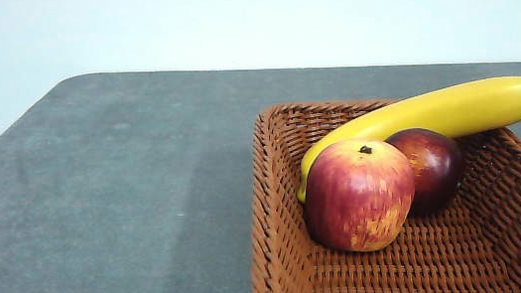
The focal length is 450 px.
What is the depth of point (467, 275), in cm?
29.3
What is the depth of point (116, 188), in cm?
41.4
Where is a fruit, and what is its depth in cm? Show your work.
Position in the image: (359, 200)
Edge pixels: (351, 251), (367, 140)
Apparent span = √((367 − 351)² + (251 − 140)²) = 112 px
Real span ≈ 7.4 cm
Distance = focal length × real span ÷ apparent span = 450 × 7.4 ÷ 112 = 29.7 cm
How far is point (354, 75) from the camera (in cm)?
68.5
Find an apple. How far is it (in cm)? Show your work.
Position in the image: (434, 155)
Edge pixels: (417, 128), (444, 207)
Apparent span = √((444 − 417)² + (207 − 128)²) = 83 px
Real span ≈ 6.2 cm
Distance = focal length × real span ÷ apparent span = 450 × 6.2 ÷ 83 = 33.6 cm
